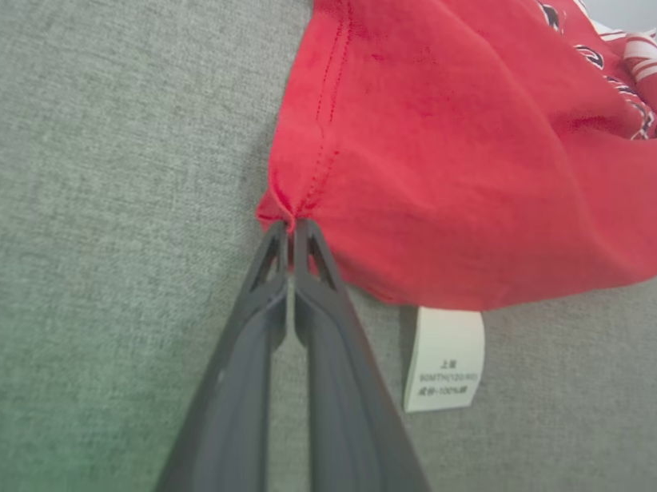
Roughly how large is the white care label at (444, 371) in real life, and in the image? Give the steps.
True size ≈ 3.1 cm
Endpoints: (441, 409), (450, 310)
Size in pixels = √((450 − 441)² + (409 − 310)²) = 99 px
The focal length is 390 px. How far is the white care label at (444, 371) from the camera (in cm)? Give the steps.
Distance from the camera = focal length × true size ÷ size in pixels = 390 × 3.1 ÷ 99 = 12.2 cm
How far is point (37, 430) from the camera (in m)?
0.081
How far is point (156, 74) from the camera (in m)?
0.118
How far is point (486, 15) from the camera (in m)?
0.162
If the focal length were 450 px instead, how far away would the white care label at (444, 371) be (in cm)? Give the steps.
Distance from the camera = focal length × true size ÷ size in pixels = 450 × 3.1 ÷ 99 = 14.1 cm
